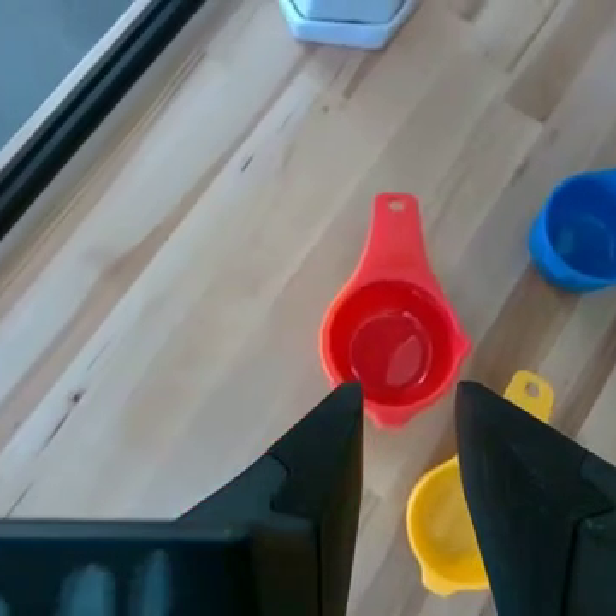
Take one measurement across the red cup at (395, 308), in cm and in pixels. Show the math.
Actual size ≈ 7.7 cm
Endpoints: (321, 336), (441, 291)
Size in the image = √((441 - 321)² + (336 - 291)²) = 128 px
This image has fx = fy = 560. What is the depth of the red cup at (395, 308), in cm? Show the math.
Distance = focal length × actual size / size in the image = 560 × 7.7 / 128 = 33.7 cm
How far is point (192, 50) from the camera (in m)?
0.420
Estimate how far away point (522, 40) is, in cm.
43.7
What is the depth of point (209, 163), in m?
0.403
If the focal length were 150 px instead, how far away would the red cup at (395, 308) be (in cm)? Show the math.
Distance = focal length × actual size / size in the image = 150 × 7.7 / 128 = 9.0 cm
